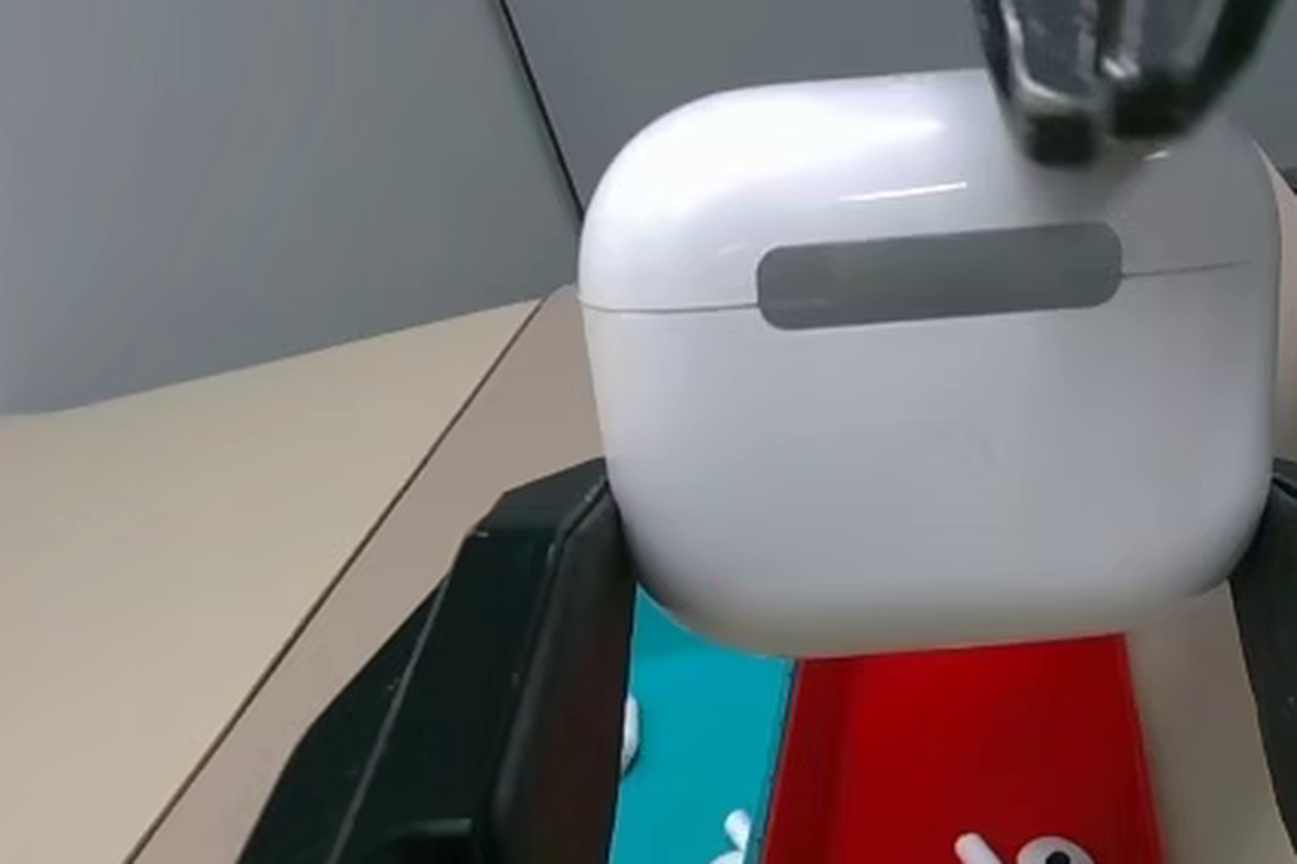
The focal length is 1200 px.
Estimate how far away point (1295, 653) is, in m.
0.084
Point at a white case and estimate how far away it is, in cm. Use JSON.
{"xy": [871, 453], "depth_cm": 8.5}
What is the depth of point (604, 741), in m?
0.082
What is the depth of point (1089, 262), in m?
0.080
